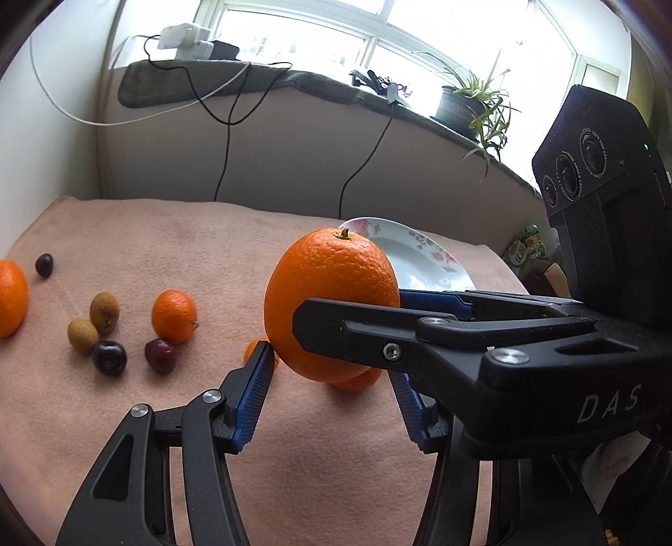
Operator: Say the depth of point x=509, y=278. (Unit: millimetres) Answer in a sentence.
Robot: The camera sees point x=509, y=278 at a depth of 422 mm.
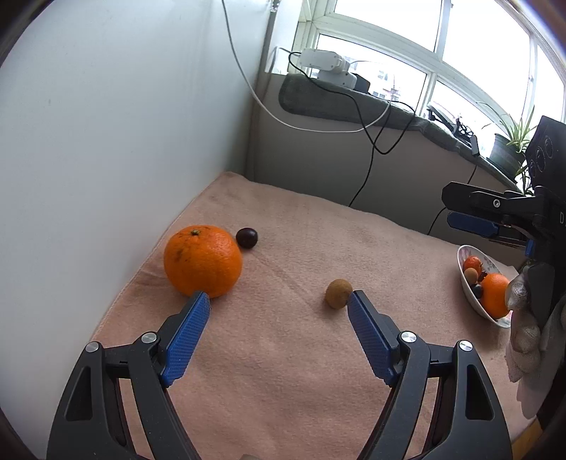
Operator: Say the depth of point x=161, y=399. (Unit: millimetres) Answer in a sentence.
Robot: The camera sees point x=161, y=399 at a depth of 43 mm.
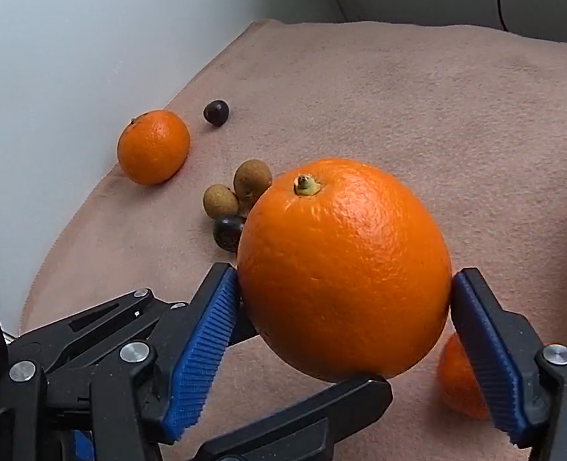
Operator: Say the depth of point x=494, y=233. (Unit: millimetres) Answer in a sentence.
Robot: The camera sees point x=494, y=233 at a depth of 184 mm.
